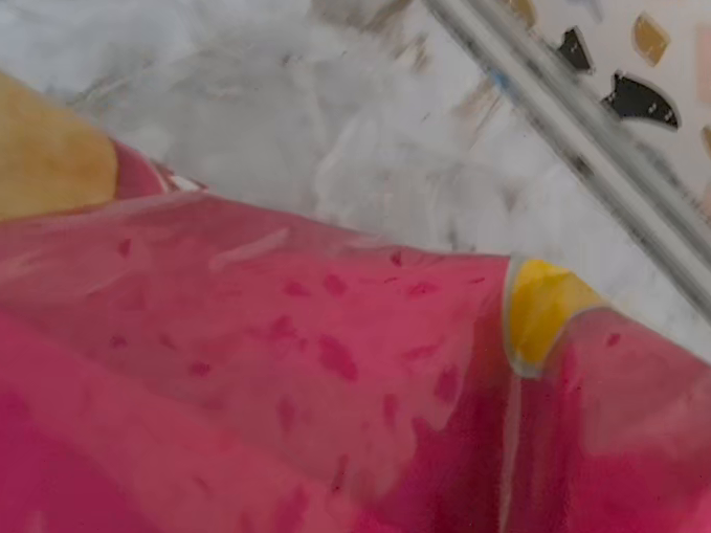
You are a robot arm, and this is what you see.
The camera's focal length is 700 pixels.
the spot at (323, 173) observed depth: 31.2 cm
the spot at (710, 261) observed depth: 31.5 cm
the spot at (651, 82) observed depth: 33.6 cm
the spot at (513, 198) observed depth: 29.7 cm
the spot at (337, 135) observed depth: 32.1 cm
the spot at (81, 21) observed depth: 36.2 cm
